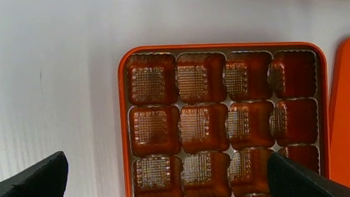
Do you know how far the fingertips are from the orange grid box at [125, 156]? (in cm)
=> 11.7 cm
